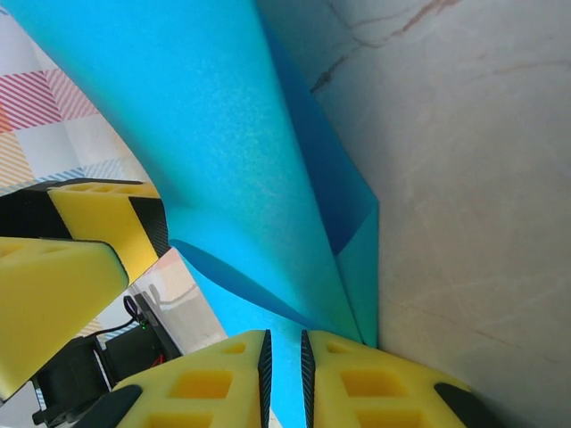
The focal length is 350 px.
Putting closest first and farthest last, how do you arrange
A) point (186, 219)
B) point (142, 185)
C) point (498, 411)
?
point (498, 411)
point (186, 219)
point (142, 185)

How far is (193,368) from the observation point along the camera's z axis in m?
0.070

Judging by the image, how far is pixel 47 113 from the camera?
0.615 metres

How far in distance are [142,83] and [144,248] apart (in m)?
0.086

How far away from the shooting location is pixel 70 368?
402 millimetres

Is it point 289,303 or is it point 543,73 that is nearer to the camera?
point 543,73

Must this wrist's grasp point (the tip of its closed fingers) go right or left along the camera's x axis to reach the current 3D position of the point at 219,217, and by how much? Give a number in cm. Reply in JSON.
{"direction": "left", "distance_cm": 1.9}

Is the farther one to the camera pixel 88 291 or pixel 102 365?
pixel 102 365

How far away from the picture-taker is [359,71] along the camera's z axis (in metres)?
0.057

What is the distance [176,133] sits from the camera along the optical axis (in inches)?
3.31

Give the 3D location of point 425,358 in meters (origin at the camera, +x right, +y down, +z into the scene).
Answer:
(0.028, 0.028, 0.068)

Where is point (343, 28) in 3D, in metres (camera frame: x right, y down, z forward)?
(0.010, -0.030, 0.056)

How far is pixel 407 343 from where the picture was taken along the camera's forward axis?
7.1 centimetres

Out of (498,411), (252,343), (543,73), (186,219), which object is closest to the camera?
(543,73)

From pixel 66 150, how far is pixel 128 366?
1.387ft

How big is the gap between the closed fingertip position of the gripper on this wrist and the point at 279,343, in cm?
1.4

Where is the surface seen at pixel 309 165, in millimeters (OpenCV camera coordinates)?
(5, -10, 67)

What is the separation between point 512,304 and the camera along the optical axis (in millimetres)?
50

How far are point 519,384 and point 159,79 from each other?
8.8 cm

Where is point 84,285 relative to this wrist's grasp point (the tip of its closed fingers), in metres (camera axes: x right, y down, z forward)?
(-0.056, -0.016, 0.003)

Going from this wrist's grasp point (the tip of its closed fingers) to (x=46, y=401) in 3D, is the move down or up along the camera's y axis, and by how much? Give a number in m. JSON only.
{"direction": "down", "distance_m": 0.167}

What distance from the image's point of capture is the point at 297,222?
2.88 inches

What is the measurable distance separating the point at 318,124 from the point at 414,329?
0.043 m

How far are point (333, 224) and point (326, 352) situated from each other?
2.8 cm

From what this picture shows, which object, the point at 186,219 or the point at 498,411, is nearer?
the point at 498,411

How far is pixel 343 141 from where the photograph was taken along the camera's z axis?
65 mm

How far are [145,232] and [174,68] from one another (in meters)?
0.092
